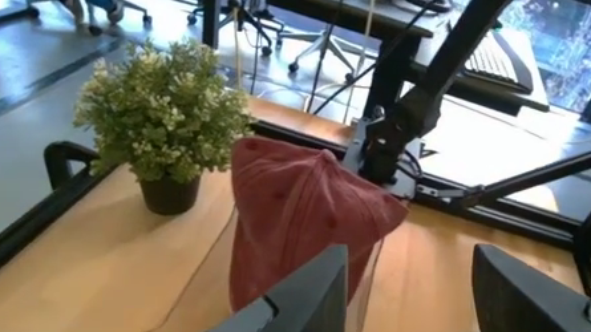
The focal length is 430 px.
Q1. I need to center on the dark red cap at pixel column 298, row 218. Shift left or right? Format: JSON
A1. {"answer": "left"}

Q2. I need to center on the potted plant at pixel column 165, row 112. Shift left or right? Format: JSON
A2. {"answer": "left"}

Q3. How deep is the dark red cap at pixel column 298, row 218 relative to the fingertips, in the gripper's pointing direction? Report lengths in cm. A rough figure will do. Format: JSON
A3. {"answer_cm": 27}

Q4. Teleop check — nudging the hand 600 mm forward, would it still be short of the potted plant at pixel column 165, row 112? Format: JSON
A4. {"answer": false}

